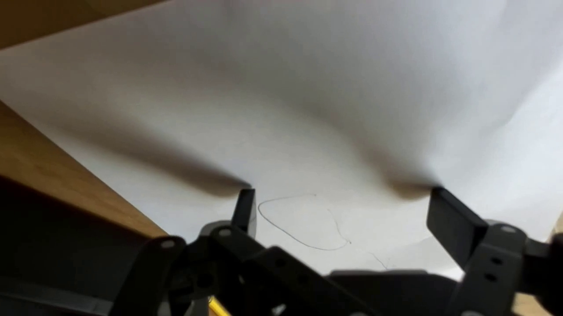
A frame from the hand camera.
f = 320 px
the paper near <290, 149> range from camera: 13.4 centimetres.
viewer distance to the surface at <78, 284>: 14.7 centimetres.
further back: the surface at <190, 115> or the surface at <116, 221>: The surface at <116, 221>.
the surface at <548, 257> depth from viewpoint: 10.9 centimetres.
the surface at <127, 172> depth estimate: 14.8 centimetres.
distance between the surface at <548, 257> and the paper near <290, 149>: 9.8 centimetres.
